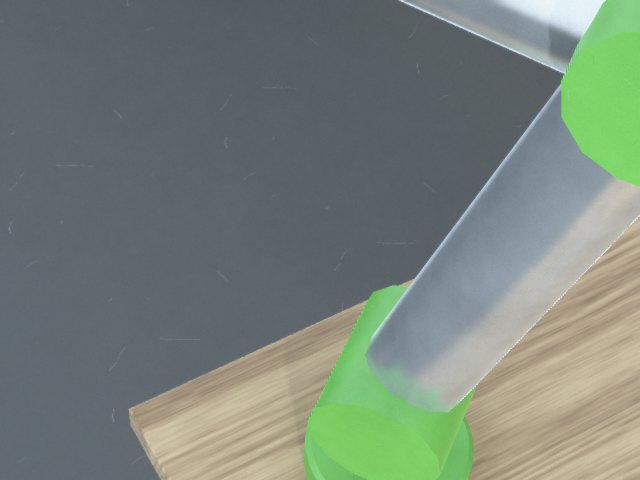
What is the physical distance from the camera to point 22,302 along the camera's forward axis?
2.071m

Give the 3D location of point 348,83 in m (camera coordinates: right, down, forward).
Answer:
(0.052, -0.284, 2.394)

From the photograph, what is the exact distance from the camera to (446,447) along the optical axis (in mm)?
887

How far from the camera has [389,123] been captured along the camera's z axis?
7.678ft

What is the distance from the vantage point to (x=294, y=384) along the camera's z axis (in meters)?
1.053

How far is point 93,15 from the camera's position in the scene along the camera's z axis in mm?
2466

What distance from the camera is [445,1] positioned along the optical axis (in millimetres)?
628

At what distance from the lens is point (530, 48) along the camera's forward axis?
0.618 meters

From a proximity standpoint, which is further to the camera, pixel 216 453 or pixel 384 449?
pixel 216 453

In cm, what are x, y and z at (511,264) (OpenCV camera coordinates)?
(10.4, 1.3, 71.7)

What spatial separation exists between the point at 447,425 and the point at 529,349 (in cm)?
22.3

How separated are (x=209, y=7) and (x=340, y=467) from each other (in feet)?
5.431

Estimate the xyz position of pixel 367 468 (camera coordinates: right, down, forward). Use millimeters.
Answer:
(33, 160, 921)

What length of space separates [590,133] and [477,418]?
0.484m

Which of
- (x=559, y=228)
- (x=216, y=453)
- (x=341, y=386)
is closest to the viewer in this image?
(x=559, y=228)

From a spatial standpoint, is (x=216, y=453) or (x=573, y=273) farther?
(x=216, y=453)

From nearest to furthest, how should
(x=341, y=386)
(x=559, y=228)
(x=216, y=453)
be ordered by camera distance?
(x=559, y=228), (x=341, y=386), (x=216, y=453)

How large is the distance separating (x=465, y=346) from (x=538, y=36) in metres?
0.244

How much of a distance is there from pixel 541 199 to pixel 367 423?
26.0 cm

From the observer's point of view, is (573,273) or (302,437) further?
(302,437)

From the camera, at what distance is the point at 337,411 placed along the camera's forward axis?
879mm

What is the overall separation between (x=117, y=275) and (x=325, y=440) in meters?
1.243

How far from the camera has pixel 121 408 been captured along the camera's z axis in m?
1.966
